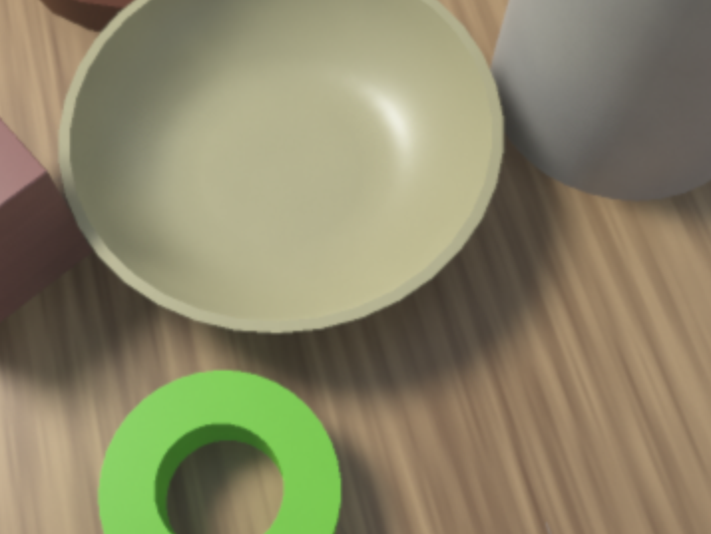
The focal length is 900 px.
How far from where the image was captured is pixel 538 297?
0.26 meters

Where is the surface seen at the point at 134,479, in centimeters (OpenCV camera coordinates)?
(-5.4, 5.2, 21.7)

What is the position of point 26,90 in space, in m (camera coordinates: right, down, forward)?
(-0.106, -0.057, 0.284)

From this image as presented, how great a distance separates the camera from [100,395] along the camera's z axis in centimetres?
24.4

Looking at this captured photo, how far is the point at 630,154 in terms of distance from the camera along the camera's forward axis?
25.2 centimetres

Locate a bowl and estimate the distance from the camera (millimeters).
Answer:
(281, 140), 274 millimeters

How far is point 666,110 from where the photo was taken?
233mm

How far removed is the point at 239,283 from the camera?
0.25m

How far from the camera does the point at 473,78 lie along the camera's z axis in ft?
0.85

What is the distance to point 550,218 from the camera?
10.68 inches

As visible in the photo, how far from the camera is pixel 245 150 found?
0.895 feet
